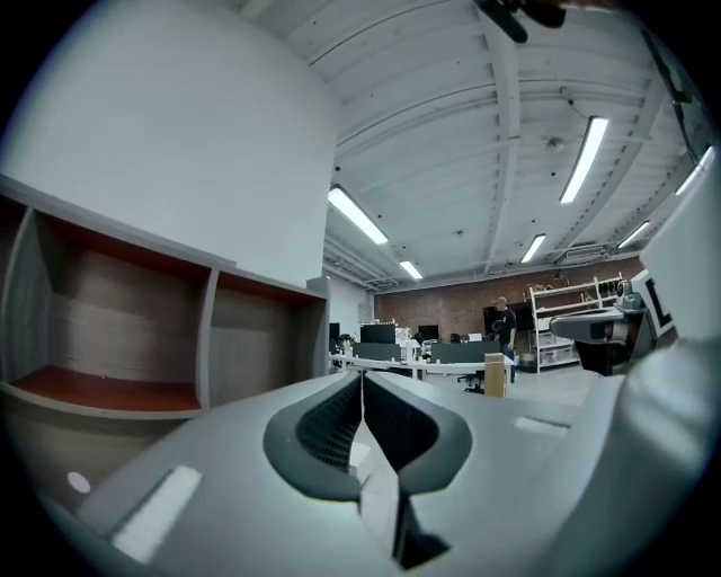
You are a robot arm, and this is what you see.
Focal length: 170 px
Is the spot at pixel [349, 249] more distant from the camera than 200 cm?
Yes
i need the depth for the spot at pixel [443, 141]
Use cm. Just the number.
124.7
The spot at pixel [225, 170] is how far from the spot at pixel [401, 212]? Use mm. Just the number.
2446
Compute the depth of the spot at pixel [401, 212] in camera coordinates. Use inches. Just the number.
93.9
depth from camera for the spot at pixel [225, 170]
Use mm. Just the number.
308
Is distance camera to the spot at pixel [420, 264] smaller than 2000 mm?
No
